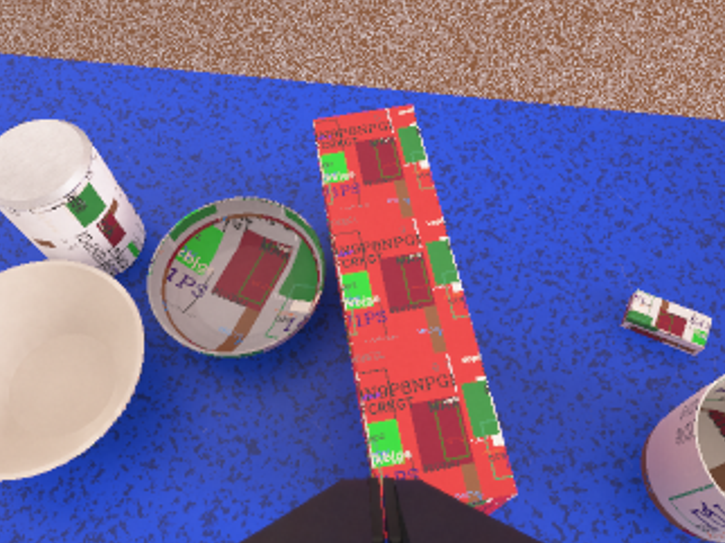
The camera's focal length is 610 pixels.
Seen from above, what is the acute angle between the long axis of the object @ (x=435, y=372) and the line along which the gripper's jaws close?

80 deg

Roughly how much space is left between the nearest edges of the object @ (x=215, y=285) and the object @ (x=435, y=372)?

7mm

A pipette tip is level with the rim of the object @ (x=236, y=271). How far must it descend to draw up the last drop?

30mm

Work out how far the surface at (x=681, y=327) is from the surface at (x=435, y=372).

226mm

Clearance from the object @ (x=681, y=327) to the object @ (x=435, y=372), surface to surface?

136mm

